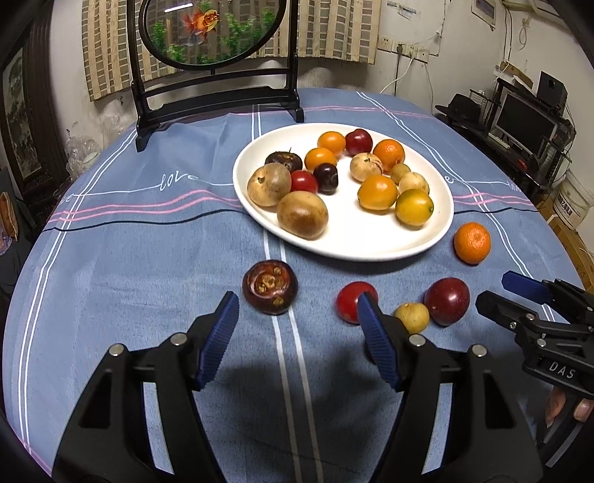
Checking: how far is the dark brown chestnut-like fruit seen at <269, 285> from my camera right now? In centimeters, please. Approximately 15.9cm.
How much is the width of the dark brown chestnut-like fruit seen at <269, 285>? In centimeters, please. I'd say 4.0cm.
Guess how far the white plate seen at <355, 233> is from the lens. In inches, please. 8.4in, roughly.
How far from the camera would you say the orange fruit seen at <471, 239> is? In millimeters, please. 184mm.
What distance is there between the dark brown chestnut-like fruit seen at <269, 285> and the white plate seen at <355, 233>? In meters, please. Just about 0.101m.
